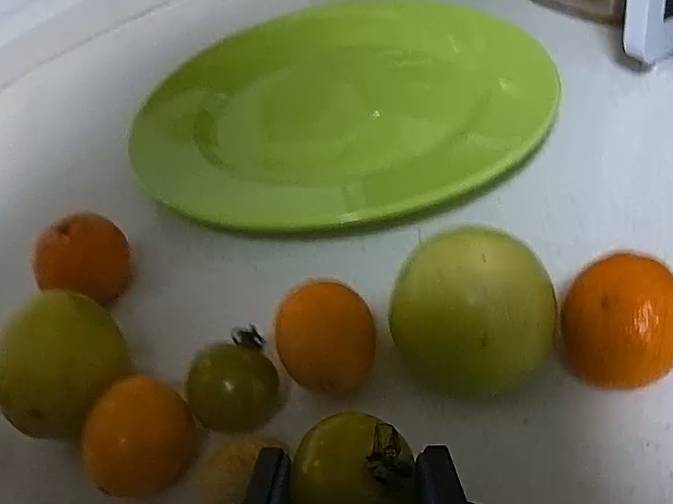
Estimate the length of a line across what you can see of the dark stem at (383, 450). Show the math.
Physical size: about 1.3 cm
Opposite edges: (374, 428), (398, 486)
Size in the image = sqrt((398 - 374)^2 + (486 - 428)^2) = 63 px
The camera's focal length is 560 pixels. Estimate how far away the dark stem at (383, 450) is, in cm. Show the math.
Distance from the camera = focal length * physical size / size in the image = 560 * 1.3 / 63 = 11.6 cm
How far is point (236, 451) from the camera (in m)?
0.146
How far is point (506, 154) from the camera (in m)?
0.207
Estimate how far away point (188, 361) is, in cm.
19.4
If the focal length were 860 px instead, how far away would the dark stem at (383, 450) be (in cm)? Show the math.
Distance from the camera = focal length * physical size / size in the image = 860 * 1.3 / 63 = 17.7 cm
